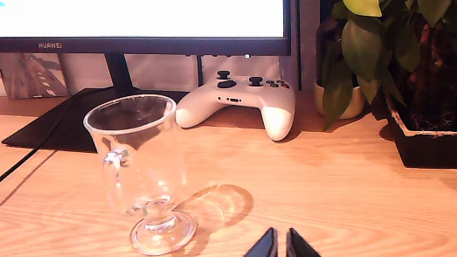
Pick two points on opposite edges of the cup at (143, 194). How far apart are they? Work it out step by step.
Physical size ≈ 12.7 cm
Endpoints: (127, 97), (153, 254)
Apparent size = sqrt((153 - 127)^2 + (254 - 97)^2) = 159 px
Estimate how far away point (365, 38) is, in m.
0.368
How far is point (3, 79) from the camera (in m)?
0.637
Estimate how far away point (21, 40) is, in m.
0.458
